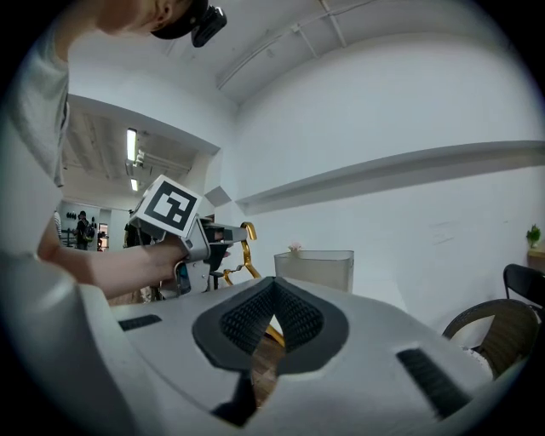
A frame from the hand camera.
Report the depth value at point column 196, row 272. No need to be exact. 0.16 metres
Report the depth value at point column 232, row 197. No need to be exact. 1.33 metres
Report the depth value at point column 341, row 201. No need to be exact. 0.83 metres
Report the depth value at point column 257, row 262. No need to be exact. 1.26 metres
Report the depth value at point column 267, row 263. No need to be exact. 1.18 metres
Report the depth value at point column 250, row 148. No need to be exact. 1.27 metres
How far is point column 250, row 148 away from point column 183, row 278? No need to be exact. 1.38 metres
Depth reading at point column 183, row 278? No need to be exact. 0.15 metres
